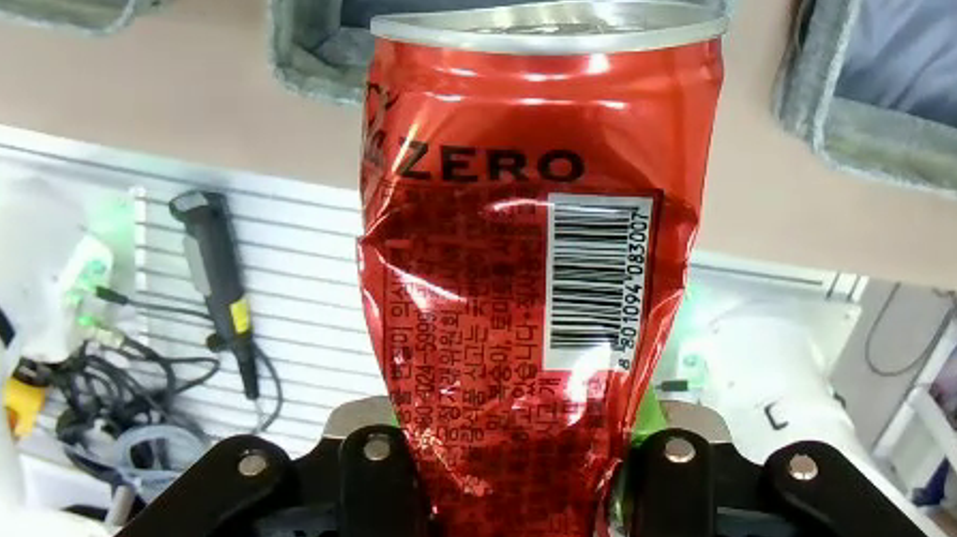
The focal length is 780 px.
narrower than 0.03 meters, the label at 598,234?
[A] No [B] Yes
[B]
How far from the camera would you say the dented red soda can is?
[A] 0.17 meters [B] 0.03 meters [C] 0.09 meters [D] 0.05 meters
[C]
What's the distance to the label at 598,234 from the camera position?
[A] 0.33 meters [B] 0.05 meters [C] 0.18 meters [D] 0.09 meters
[D]
